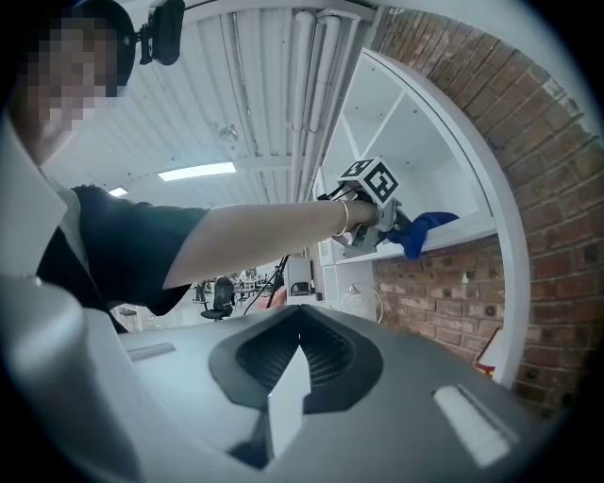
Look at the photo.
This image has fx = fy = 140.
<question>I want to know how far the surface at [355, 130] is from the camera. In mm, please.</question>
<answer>Roughly 484 millimeters.</answer>
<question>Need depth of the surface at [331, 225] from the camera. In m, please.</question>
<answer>Roughly 0.217 meters.</answer>
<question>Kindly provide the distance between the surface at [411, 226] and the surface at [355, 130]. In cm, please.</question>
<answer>Roughly 48.0 centimeters.</answer>
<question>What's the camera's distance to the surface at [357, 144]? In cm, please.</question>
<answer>Roughly 46.1 centimeters.</answer>
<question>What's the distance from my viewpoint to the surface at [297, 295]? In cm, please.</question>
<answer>Roughly 283.8 centimeters.</answer>
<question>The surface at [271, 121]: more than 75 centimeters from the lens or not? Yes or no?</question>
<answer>Yes.</answer>
